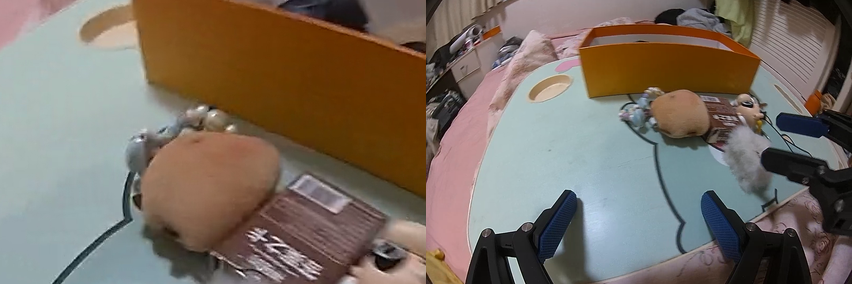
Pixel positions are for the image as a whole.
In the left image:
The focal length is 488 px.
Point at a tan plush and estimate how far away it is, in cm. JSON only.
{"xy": [208, 181], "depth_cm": 17.3}
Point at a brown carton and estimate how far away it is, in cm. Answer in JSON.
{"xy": [307, 240], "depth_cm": 16.9}
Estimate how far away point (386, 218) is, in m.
0.179
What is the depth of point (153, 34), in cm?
24.0
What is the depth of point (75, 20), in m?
0.339
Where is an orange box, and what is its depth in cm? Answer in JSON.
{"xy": [378, 78], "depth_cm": 17.8}
